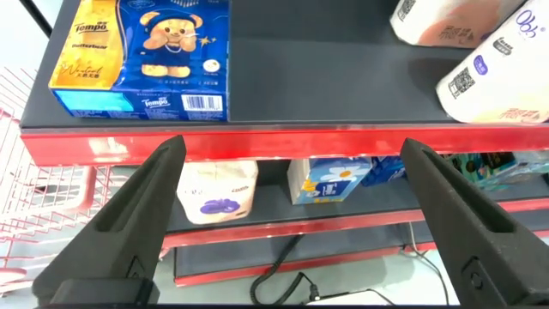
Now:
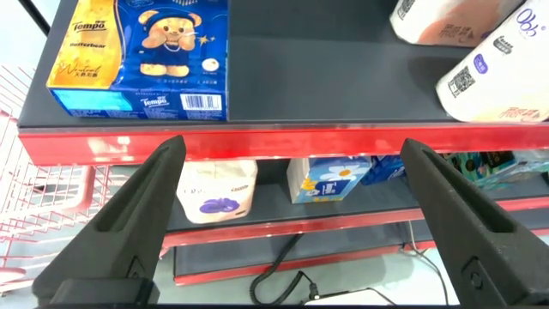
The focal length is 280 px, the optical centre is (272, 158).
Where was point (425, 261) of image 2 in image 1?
[425, 262]
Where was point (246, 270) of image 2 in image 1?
[247, 271]
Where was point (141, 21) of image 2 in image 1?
[143, 22]
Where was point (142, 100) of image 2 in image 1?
[144, 101]
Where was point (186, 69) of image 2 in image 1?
[187, 69]
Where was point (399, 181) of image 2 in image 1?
[399, 182]
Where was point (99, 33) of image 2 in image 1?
[100, 35]
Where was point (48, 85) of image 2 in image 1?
[50, 86]
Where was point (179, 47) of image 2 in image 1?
[180, 48]
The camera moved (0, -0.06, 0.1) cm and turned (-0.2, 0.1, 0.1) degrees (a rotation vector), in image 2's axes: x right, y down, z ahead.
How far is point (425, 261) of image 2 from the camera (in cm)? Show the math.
Same point in image 1: (425, 262)
Lens distortion: small
Corrected for the turn = (425, 262) rotated by (0.2, -0.1, -0.1) degrees = (424, 261)
Disparity in x = 424 - 425 = -1 px, too small to triangulate
Depth ~ 120.7 cm
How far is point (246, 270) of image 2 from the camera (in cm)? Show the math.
Same point in image 1: (247, 271)
Lens distortion: small
Corrected for the turn = (247, 271) rotated by (0.2, -0.1, -0.1) degrees = (247, 270)
Disparity in x = 247 - 246 = 1 px, too small to triangulate
Depth ~ 103.0 cm
